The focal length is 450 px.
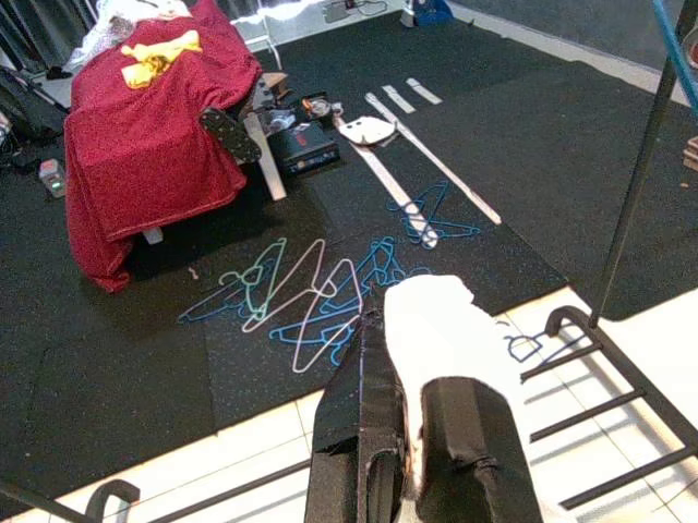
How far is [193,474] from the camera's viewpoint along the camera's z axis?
87.9 centimetres

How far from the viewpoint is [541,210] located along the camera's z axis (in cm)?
125.0

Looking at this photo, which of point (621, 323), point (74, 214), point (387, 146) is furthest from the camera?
point (387, 146)

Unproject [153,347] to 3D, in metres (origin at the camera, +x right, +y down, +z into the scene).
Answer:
(-0.503, 0.216, 1.112)

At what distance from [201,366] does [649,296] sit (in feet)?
3.454

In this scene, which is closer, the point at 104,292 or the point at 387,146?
the point at 104,292

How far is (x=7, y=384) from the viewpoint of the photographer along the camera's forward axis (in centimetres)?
109.9

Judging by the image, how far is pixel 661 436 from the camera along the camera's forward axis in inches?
31.28

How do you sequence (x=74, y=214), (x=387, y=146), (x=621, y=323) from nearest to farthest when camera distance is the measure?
(x=621, y=323)
(x=74, y=214)
(x=387, y=146)

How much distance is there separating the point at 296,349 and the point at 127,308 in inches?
20.74

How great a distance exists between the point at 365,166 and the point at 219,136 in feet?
1.971

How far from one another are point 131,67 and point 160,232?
0.493 m

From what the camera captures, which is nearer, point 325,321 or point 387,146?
point 325,321

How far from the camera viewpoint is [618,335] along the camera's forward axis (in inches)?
37.70

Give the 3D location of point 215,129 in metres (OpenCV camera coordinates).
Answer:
(-0.326, -0.312, 1.046)

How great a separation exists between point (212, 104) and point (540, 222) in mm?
914

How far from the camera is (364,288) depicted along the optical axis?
1.141m

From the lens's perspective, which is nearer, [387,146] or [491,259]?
[491,259]

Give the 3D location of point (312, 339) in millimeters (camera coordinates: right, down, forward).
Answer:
(-97, 186, 1053)

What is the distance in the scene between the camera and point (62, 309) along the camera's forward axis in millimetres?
1256

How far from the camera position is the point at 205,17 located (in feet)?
4.742

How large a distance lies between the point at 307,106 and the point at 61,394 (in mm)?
1318

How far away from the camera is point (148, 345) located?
1.117m
